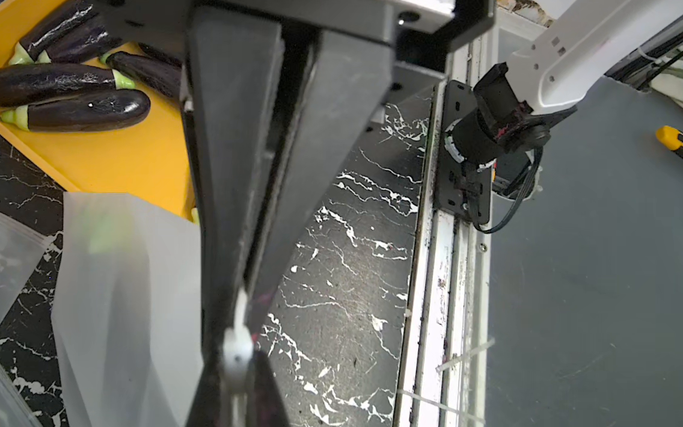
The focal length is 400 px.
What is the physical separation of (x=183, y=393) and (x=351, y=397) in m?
0.225

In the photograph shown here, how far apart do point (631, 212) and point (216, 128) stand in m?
0.731

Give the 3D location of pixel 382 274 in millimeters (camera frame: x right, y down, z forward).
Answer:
(40, 62, 505)

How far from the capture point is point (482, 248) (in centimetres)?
56.7

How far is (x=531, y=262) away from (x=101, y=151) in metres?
0.536

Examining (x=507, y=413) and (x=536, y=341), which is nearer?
(x=507, y=413)

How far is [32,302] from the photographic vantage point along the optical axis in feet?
1.130

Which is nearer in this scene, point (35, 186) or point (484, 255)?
point (35, 186)

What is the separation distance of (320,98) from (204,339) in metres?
0.056

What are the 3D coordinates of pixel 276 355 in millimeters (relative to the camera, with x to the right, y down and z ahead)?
(-70, 133, 431)

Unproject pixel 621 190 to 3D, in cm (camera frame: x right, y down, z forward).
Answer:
(37.9, -3.9, 68.9)

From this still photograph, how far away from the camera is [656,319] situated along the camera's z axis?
0.633 metres

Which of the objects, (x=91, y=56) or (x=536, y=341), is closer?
(x=91, y=56)

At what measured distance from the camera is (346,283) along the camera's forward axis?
483mm

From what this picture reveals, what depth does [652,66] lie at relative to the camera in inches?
30.11

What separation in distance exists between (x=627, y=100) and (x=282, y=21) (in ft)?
2.756

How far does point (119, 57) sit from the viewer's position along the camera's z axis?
415 mm

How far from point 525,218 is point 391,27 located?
0.567 m

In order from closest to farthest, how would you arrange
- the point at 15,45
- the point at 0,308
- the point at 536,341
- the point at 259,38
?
the point at 259,38, the point at 0,308, the point at 15,45, the point at 536,341

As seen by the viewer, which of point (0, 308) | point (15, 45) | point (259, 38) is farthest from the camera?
point (15, 45)

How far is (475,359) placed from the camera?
518 mm

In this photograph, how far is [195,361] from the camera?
0.826 feet

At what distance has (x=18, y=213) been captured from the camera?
35.5 centimetres
